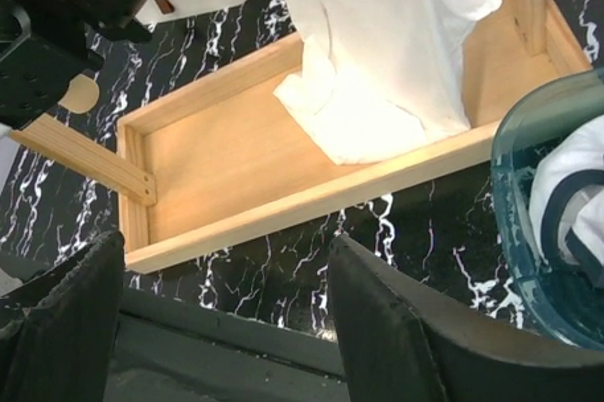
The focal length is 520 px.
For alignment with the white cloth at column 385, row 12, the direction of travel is right.
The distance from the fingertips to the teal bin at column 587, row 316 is 448 millimetres.
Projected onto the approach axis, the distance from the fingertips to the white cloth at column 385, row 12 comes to 338 millimetres.
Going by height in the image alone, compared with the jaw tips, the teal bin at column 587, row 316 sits lower.
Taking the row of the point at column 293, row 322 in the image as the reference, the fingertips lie above it.
